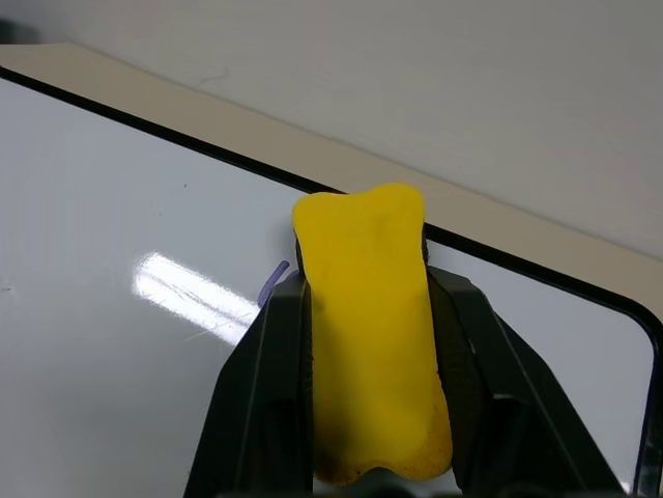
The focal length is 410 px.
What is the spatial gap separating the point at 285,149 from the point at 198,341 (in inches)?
2.73

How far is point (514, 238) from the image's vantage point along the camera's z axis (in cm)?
12.1

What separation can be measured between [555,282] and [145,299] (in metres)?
0.116

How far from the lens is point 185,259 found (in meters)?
0.120

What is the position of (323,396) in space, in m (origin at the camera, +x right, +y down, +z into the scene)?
(-0.001, 0.031, 0.087)

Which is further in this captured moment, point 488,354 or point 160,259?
point 160,259

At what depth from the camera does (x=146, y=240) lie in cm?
12.3

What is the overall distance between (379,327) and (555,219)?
0.259ft

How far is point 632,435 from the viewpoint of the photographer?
0.094 meters

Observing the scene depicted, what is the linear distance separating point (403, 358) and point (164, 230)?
3.17 inches

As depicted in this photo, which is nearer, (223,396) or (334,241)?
(223,396)

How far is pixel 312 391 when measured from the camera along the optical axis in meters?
0.085

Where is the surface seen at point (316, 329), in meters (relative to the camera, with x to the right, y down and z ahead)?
(-0.002, 0.018, 0.091)

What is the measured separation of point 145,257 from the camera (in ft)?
0.396

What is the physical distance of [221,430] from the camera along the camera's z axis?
60 millimetres

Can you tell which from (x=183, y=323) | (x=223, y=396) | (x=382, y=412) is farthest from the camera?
(x=183, y=323)

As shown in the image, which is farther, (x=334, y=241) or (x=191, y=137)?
(x=191, y=137)

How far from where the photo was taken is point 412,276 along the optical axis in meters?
0.095

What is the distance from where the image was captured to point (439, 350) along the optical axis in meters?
0.085

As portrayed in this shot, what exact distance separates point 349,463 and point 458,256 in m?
0.064

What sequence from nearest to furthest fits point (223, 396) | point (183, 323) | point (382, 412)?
point (223, 396)
point (382, 412)
point (183, 323)

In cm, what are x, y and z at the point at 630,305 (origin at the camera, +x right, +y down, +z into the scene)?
(8.2, 1.5, 10.9)
